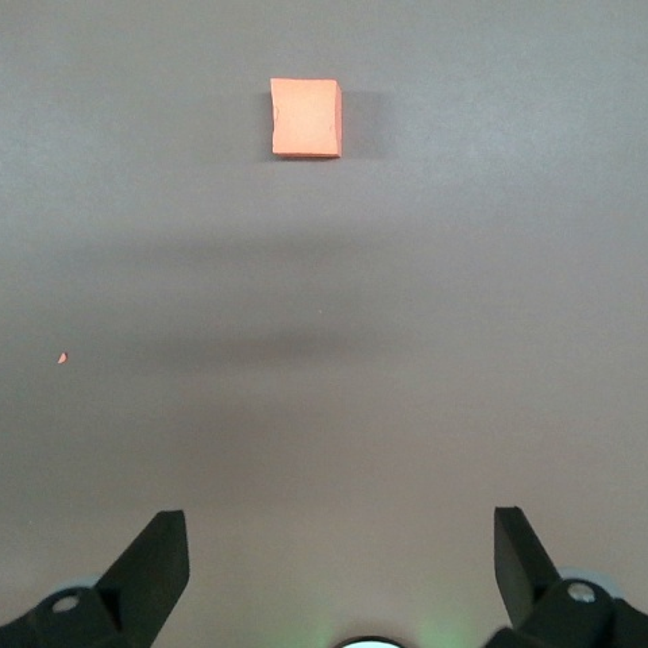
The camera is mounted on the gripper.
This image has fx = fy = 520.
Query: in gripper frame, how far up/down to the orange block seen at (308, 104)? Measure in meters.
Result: 0.223 m up.
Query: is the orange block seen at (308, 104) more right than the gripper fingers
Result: No.
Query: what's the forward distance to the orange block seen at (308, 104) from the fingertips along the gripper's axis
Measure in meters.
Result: 0.334 m.
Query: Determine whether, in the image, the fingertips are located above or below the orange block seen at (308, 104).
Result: Below.
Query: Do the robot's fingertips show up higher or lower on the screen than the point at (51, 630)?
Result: Higher.
